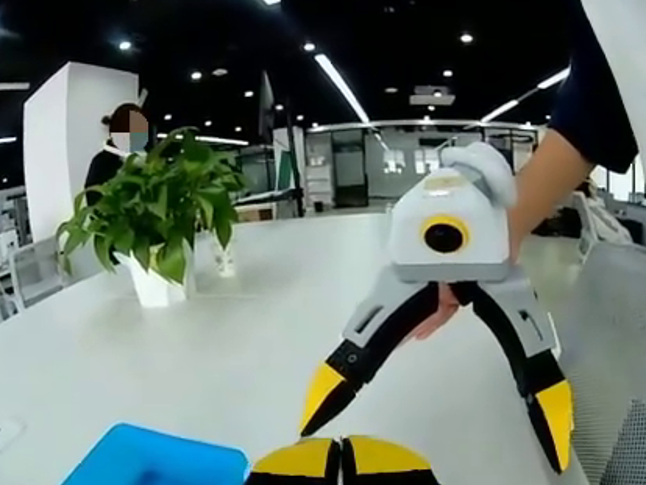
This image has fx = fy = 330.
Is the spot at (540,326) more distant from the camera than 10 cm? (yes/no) Yes.
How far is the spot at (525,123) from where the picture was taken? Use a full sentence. From the lens, the spot at (525,123) is about 526.2 cm away.
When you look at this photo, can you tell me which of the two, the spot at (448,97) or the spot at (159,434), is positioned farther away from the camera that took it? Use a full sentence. Of the spot at (448,97) and the spot at (159,434), the camera is farther from the spot at (448,97).
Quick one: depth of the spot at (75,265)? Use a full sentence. The spot at (75,265) lies at roughly 220.9 cm from the camera.
